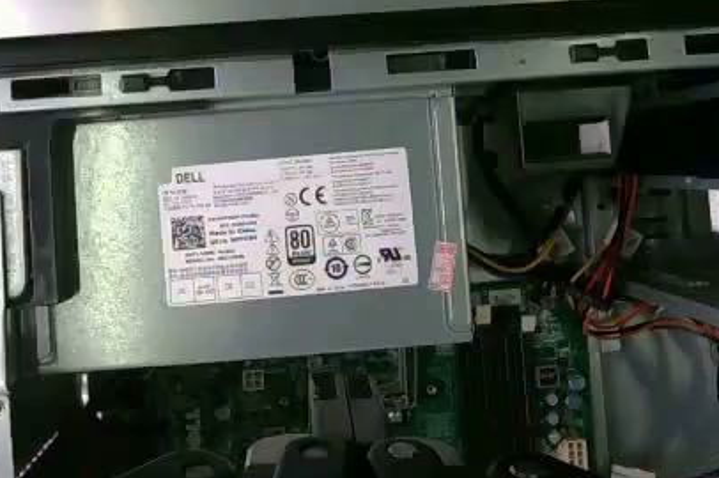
Query: The power-supply box — how wide is it in reality?
Result: 7.6 centimetres
Query: So how long's the power-supply box?
Result: 11.9 centimetres
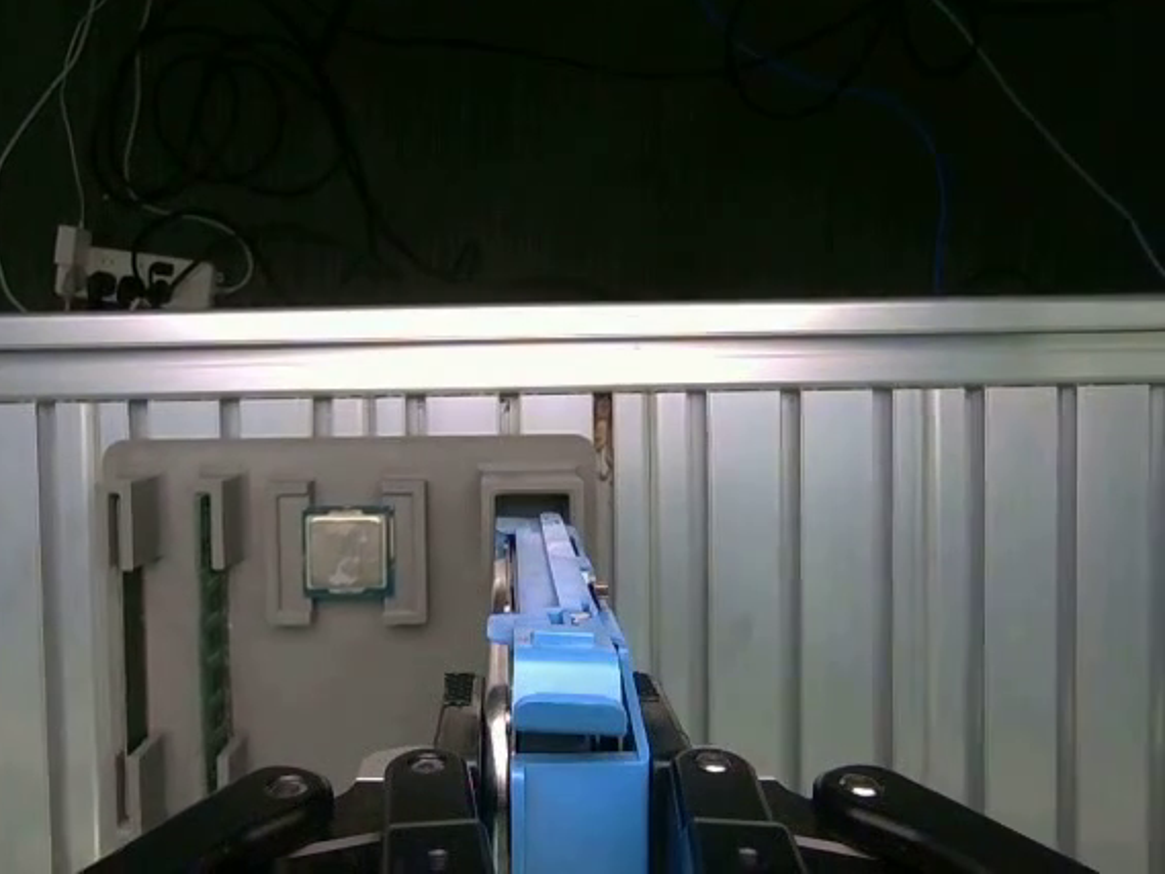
Query: The processor chip — how wide is it in reality?
Result: 3.6 centimetres
